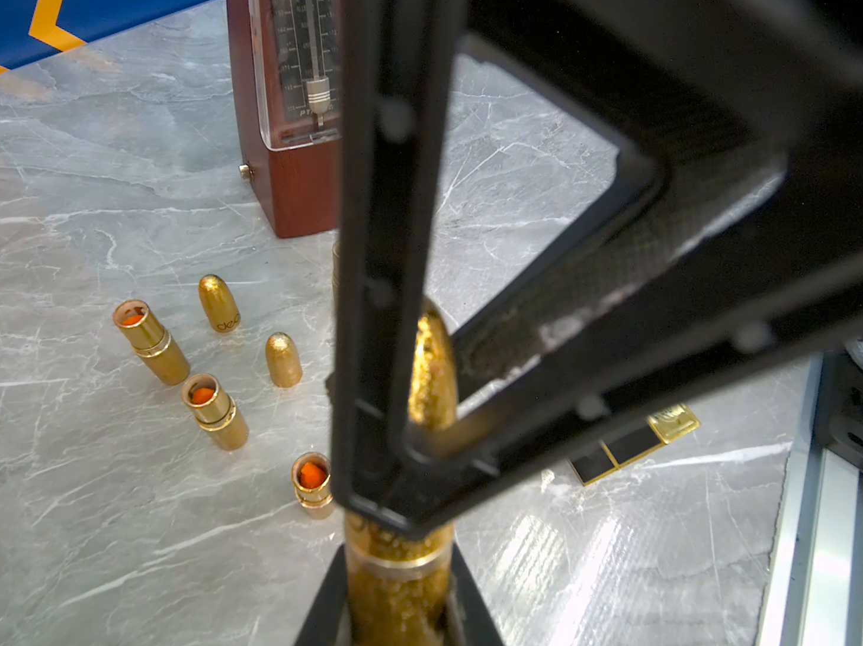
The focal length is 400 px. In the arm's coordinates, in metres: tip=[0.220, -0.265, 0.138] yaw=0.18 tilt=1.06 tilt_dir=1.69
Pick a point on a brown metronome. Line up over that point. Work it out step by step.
Brown metronome: pixel (283, 22)
Spot straight below the gripper: (399, 561)
Gap right in the picture ≈ -0.067 m
Gap up in the picture ≈ 0.254 m
Picture right, in the arm's axes = (cos(yaw), sin(yaw)) = (cos(0.18), sin(0.18)) = (0.984, 0.179)
Picture up, in the arm's axes = (-sin(yaw), cos(yaw)) = (-0.179, 0.984)
Move = gap right × picture right + gap up × picture up = -0.067 × (0.984, 0.179) + 0.254 × (-0.179, 0.984) = (-0.111, 0.238) m
New position = tip + move = (0.220, -0.265) + (-0.111, 0.238) = (0.109, -0.027) m
Distance to move = √((-0.111)² + 0.238²) = 0.263 m
Lined up to begin with (within 0.02 m)? 0.263 ≥ 0.02, so no
